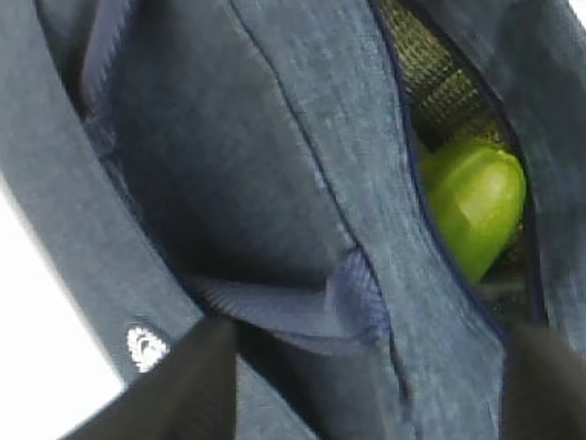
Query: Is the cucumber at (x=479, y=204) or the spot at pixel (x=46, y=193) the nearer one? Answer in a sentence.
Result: Between the cucumber at (x=479, y=204) and the spot at pixel (x=46, y=193), the one more in the foreground is the cucumber at (x=479, y=204).
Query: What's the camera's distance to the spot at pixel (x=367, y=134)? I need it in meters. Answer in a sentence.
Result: The depth of the spot at pixel (x=367, y=134) is 0.158 m.
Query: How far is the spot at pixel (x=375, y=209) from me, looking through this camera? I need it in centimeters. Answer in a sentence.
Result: Seen from the camera, the spot at pixel (x=375, y=209) lies at a depth of 15.3 cm.
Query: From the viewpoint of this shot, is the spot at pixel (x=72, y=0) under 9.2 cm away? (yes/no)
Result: No.
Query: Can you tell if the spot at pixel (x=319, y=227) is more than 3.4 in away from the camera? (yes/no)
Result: Yes.
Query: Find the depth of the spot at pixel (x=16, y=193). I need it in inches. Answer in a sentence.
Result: The depth of the spot at pixel (x=16, y=193) is 10.7 in.
